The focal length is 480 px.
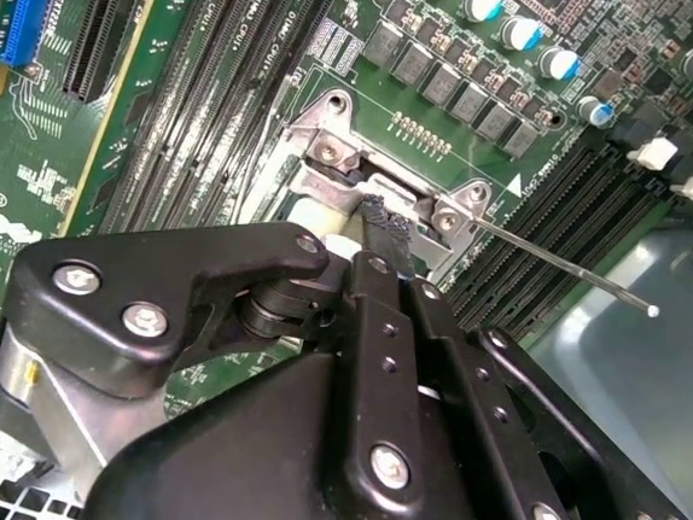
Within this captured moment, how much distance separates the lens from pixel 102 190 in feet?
0.463

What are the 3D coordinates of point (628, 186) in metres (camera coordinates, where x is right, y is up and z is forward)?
(0.093, 0.024, 0.160)

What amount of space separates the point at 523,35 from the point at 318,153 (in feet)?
0.217

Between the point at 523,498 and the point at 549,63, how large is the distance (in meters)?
0.119

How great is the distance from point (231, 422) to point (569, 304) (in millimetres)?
159

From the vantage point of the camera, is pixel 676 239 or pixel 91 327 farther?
pixel 676 239

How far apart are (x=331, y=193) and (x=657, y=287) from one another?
0.117m

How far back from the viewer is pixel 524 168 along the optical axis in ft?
0.523

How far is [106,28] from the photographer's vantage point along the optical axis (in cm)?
12.7

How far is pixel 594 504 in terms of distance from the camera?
3.42 inches

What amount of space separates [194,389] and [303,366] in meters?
0.143

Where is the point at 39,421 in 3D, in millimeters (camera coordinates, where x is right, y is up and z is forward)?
(-46, -24, 70)

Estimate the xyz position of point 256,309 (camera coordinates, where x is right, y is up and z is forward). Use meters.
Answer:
(-0.020, -0.011, 0.107)

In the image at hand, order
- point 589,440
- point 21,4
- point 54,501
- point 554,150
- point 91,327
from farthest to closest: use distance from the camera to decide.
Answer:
1. point 54,501
2. point 554,150
3. point 21,4
4. point 589,440
5. point 91,327

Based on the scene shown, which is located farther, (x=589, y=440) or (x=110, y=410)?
(x=589, y=440)

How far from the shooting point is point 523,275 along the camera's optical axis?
17.9cm

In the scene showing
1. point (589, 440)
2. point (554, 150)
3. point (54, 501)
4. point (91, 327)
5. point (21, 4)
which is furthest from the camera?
point (54, 501)

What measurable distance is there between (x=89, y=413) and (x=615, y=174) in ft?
0.534

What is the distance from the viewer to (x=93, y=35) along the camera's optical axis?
0.128 metres

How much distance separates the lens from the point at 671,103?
150 mm

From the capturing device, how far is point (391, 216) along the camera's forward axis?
0.157 m

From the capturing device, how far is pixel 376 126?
151 millimetres

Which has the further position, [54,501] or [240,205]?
[54,501]
